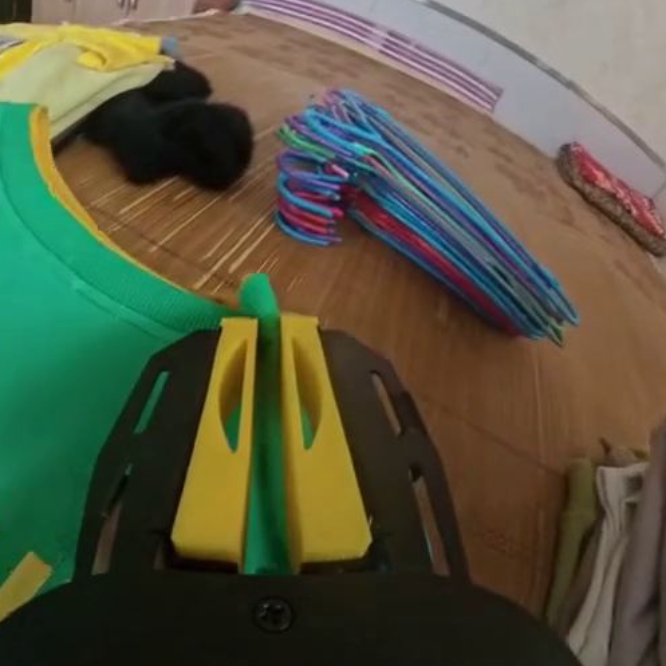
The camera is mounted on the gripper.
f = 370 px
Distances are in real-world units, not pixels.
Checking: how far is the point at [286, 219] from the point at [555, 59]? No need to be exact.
My estimate is 201 centimetres.
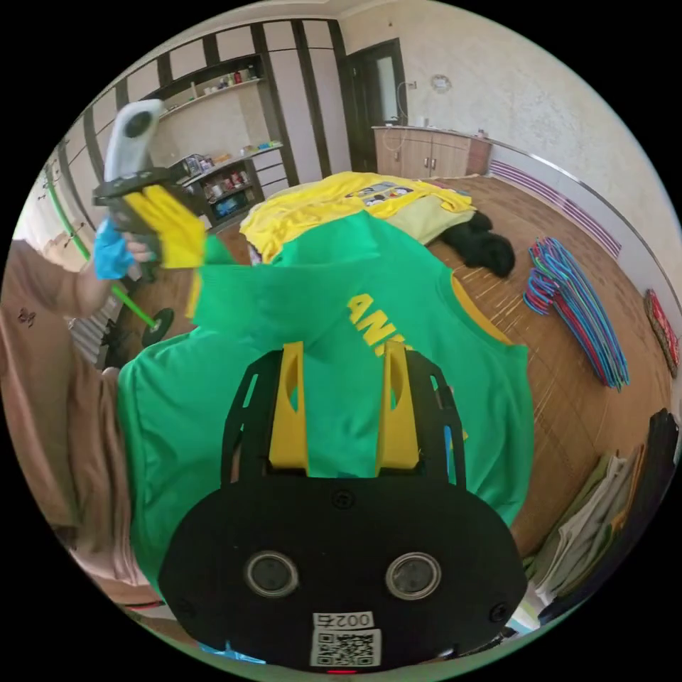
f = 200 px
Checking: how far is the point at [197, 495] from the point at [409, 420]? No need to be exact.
My estimate is 32 centimetres.
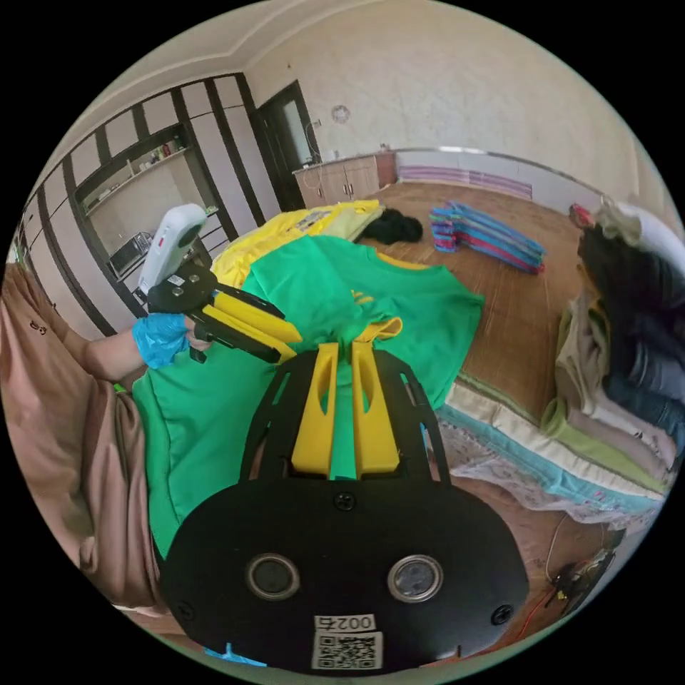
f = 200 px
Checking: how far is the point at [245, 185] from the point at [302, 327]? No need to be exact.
My estimate is 351 centimetres.
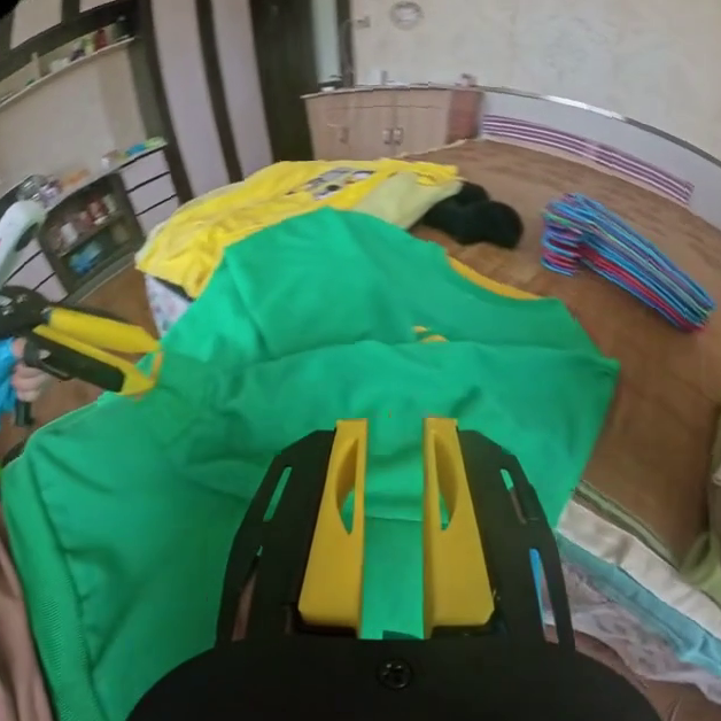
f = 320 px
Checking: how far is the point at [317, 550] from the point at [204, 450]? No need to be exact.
My estimate is 30 centimetres.
